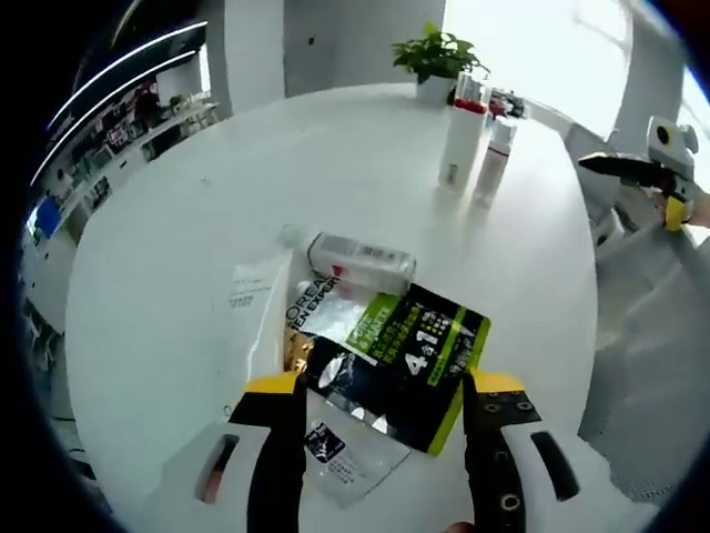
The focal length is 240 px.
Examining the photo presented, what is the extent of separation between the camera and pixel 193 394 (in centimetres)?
12.3

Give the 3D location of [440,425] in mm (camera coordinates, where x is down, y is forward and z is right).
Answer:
(102, 130, 42)

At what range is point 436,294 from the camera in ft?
0.632

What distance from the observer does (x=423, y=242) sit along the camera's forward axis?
0.770 feet

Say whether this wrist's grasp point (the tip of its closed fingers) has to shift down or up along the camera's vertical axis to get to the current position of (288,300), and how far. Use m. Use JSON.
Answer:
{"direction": "up", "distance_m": 0.028}

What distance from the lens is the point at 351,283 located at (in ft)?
0.646

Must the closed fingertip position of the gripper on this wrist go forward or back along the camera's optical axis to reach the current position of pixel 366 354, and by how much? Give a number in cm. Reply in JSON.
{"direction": "forward", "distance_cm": 3.5}

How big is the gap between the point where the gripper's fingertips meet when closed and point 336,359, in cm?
4.3

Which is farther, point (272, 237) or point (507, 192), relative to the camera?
point (507, 192)

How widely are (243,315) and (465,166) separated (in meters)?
0.286

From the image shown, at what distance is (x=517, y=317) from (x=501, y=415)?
145mm

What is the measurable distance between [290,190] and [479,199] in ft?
0.826

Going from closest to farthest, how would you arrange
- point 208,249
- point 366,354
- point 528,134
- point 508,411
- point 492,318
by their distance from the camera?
point 508,411
point 366,354
point 492,318
point 208,249
point 528,134

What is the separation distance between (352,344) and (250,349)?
0.072 meters

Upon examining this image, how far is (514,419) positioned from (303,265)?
0.197 meters

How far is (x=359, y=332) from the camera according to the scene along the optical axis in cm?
16.9

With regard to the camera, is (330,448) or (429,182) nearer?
(330,448)

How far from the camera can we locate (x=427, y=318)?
18.0 cm

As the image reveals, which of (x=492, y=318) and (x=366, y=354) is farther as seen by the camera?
(x=492, y=318)

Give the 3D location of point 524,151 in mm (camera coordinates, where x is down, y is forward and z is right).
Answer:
(-340, 497, 406)

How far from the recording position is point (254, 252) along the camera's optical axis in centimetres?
21.5

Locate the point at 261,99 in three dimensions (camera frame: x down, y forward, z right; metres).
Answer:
(-1.895, 1.787, -1.275)

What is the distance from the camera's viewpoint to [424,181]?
312mm

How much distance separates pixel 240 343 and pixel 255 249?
0.117m

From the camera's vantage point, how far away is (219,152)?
393mm

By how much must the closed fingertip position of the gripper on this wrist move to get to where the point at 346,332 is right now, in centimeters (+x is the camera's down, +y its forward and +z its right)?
(-0.7, 4.4, -2.1)

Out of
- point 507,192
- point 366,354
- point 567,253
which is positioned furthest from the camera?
point 507,192
